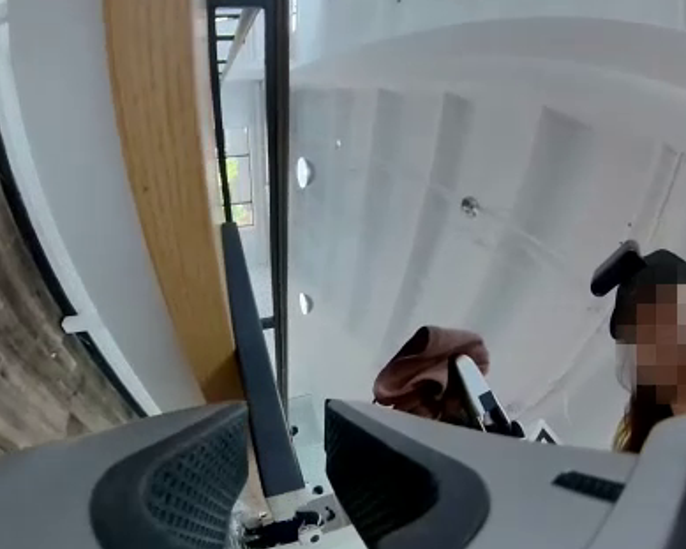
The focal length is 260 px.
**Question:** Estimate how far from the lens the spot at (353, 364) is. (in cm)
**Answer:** 628.2 centimetres.

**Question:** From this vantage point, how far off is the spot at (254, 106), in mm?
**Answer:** 5901 millimetres.

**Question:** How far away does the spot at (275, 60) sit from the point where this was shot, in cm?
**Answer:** 67.6 centimetres.

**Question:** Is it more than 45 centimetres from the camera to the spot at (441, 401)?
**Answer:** No.

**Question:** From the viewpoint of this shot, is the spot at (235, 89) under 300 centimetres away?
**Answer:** No.

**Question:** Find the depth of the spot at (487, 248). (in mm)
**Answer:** 3103 millimetres.

